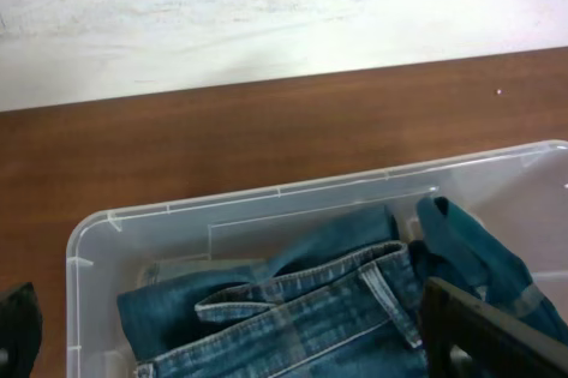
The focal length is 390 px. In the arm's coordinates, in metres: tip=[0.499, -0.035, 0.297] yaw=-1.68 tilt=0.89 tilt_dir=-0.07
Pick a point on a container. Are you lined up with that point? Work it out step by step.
Container: at (533, 187)
Spot straight below the gripper: (240, 328)
Error right in the image ≈ 0.243 m
Error up in the image ≈ 0.109 m
Image right, in the arm's axes = (cos(yaw), sin(yaw)) = (cos(-1.68), sin(-1.68)) = (-0.109, -0.994)
Image up, in the arm's axes = (-sin(yaw), cos(yaw)) = (0.994, -0.109)
Move = error right · image right + error up · image up = 0.243 · (-0.109, -0.994) + 0.109 · (0.994, -0.109) = (0.082, -0.253) m
Goal = tip + move = (0.499, -0.035) + (0.082, -0.253) = (0.581, -0.288) m
Length of the move = √(0.082² + (-0.253)²) = 0.266 m
Lined up (within 0.02 m)? 0.266 ≥ 0.02, so no
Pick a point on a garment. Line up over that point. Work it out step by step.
Garment: at (461, 256)
Spot straight below the gripper: (240, 328)
Error right in the image ≈ 0.149 m
Error up in the image ≈ 0.045 m
Image right, in the arm's axes = (cos(yaw), sin(yaw)) = (cos(-1.68), sin(-1.68)) = (-0.109, -0.994)
Image up, in the arm's axes = (-sin(yaw), cos(yaw)) = (0.994, -0.109)
Move = error right · image right + error up · image up = 0.149 · (-0.109, -0.994) + 0.045 · (0.994, -0.109) = (0.028, -0.153) m
Goal = tip + move = (0.499, -0.035) + (0.028, -0.153) = (0.527, -0.188) m
Length of the move = √(0.028² + (-0.153)²) = 0.156 m
Lined up already (within 0.02 m)? 0.156 ≥ 0.02, so no
